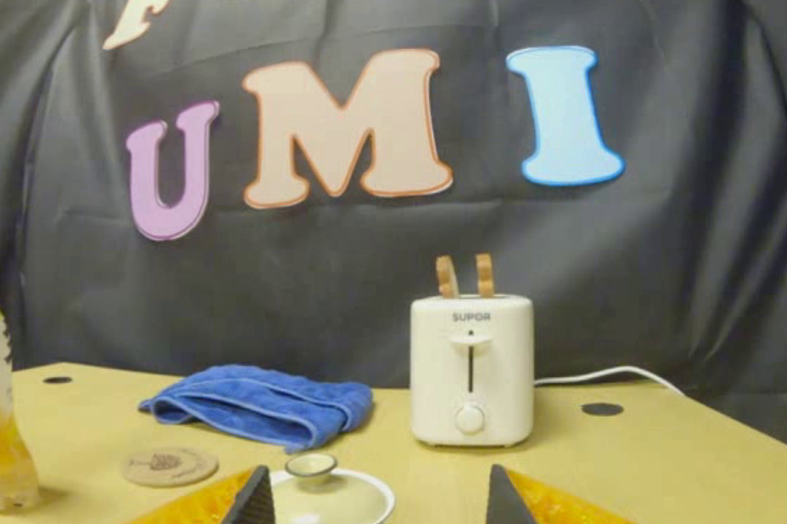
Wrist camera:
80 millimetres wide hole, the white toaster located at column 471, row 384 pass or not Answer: No
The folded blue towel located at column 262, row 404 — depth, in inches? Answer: ~21.1 inches
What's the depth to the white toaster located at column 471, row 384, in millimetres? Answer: ~470 millimetres
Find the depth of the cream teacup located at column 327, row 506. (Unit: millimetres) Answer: ~222 millimetres
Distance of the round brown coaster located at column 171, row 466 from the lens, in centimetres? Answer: ~39.1 centimetres
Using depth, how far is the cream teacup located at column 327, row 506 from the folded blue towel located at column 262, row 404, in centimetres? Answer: ~34.0 centimetres
